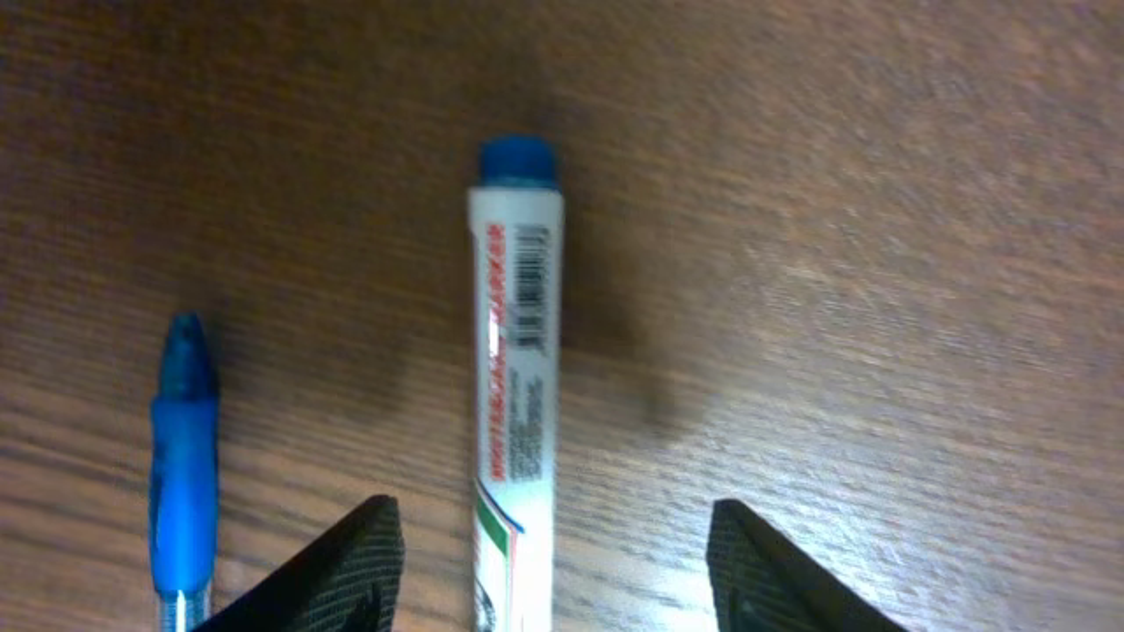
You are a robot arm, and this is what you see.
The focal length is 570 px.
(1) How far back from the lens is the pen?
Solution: 11.0cm
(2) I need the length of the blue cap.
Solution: 1.2cm
